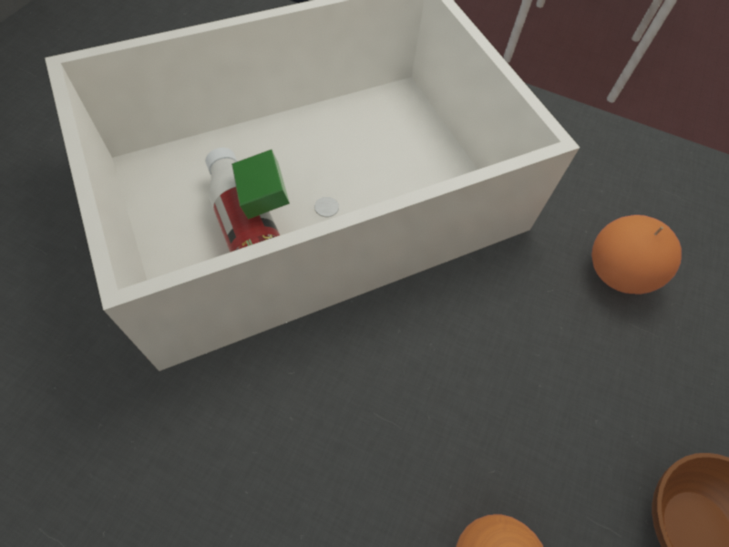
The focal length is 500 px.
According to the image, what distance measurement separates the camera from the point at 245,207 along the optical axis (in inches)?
16.85

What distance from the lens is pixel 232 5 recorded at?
678 mm

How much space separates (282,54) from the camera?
1.698 feet

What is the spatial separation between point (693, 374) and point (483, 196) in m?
0.253

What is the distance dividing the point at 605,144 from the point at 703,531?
0.404 m

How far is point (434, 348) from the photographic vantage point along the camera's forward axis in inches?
17.73

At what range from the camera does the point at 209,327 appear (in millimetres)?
401

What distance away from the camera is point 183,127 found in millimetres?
540

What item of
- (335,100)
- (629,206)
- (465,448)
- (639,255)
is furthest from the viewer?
(335,100)

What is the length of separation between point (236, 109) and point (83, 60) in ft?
0.505

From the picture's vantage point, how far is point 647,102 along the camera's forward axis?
1718mm

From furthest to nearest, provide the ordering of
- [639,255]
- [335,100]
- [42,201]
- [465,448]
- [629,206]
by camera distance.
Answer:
[335,100]
[629,206]
[42,201]
[639,255]
[465,448]

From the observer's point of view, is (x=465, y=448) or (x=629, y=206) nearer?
(x=465, y=448)

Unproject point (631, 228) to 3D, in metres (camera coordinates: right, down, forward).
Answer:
(0.238, -0.040, 0.449)

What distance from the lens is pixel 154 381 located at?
1.383 ft

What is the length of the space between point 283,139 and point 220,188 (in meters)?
0.126

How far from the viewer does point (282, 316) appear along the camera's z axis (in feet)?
1.449

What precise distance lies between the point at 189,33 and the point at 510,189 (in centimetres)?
32.2

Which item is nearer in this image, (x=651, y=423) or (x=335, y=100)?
(x=651, y=423)

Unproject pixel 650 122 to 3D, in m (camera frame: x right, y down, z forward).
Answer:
(0.947, -0.500, 1.670)

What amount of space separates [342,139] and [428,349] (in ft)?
0.851

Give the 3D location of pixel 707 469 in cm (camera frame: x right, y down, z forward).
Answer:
(26.6, 15.2, 39.1)
